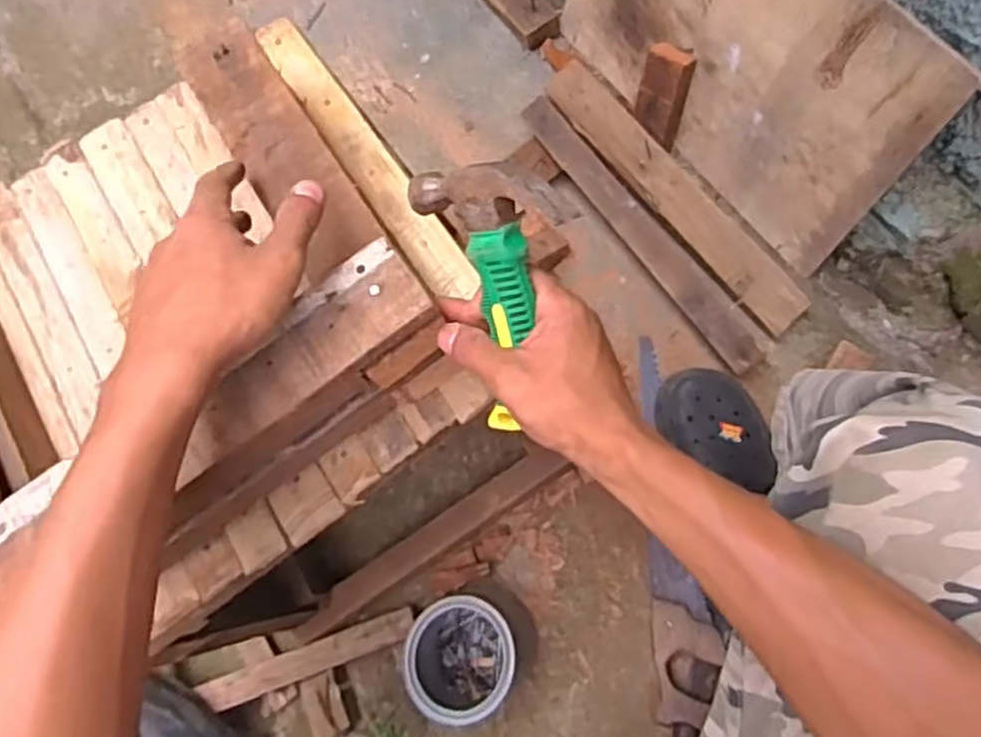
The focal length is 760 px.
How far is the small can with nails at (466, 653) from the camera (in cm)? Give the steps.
Opposite edges: (462, 594), (462, 729)
Real span ≈ 13.9 cm
Span in the image = 729 - 594 = 135 px
Depth = focal length * real span / span in the image = 760 * 13.9 / 135 = 78.3 cm
